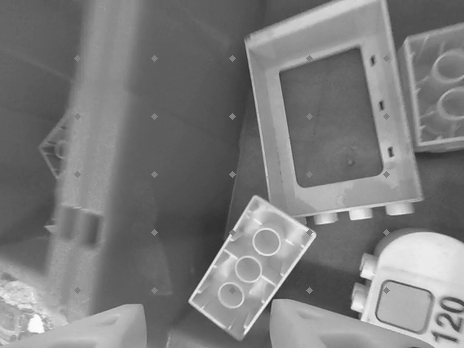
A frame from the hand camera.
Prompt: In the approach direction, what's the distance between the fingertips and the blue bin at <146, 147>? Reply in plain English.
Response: Only counting the approach direction, the blue bin at <146, 147> is forward of the fingertip plane by 41 mm.

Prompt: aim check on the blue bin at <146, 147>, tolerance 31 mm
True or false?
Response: false

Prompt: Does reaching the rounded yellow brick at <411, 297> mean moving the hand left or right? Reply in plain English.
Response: Relative to the gripper, the rounded yellow brick at <411, 297> is on the right.

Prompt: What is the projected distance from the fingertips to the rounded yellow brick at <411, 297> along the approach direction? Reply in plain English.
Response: For the fingertips to be even with the rounded yellow brick at <411, 297>, the arm must advance 30 mm.

